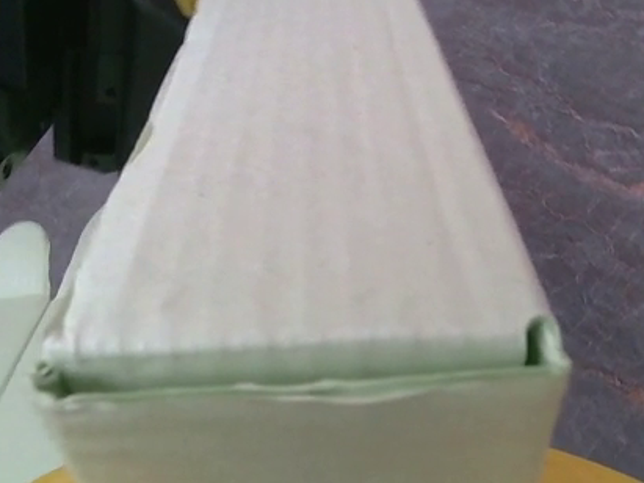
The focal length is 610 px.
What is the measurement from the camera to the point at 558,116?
0.351 metres

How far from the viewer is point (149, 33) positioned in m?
0.152

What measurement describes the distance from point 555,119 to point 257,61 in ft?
0.989

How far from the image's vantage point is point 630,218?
0.996 ft

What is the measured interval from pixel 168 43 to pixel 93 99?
0.033 meters

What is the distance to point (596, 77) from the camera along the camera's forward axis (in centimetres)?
35.8

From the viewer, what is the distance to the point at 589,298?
28.7 centimetres

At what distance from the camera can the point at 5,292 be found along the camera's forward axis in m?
0.249

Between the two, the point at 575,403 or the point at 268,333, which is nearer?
the point at 268,333

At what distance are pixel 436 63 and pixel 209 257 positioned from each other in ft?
0.152

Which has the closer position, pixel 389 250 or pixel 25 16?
pixel 389 250

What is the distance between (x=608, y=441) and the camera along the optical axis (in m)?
0.252

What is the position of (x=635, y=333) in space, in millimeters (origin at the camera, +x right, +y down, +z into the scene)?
(143, 42, 273)

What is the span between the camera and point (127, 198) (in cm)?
6.7

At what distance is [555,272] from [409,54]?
240 millimetres

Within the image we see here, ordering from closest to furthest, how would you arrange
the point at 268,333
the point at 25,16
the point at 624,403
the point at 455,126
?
the point at 268,333 → the point at 455,126 → the point at 25,16 → the point at 624,403

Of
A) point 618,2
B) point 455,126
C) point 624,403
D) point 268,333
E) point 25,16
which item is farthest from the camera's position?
point 618,2

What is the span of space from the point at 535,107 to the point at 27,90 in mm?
293

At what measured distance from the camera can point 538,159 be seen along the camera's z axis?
0.338 m

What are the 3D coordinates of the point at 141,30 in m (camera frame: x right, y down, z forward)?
(-0.045, -0.052, 0.152)

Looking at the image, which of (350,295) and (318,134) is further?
(318,134)

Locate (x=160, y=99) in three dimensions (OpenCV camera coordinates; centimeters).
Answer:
(-2.2, -1.9, 8.4)

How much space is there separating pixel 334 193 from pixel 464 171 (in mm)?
14
